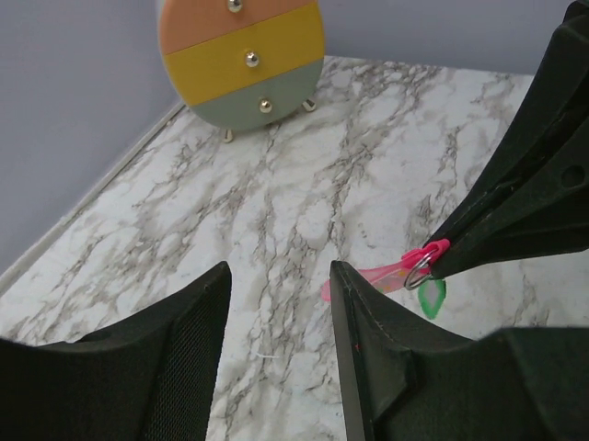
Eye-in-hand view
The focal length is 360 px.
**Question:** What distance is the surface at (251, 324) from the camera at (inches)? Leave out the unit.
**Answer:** 16.3

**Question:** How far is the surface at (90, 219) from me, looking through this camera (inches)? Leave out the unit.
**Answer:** 22.5

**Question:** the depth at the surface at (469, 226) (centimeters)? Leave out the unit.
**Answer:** 17.9

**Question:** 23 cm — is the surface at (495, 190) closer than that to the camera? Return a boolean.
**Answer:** True

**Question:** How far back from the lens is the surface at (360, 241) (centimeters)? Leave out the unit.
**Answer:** 45.3

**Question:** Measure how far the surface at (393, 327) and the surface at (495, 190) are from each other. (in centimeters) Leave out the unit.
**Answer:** 11.9

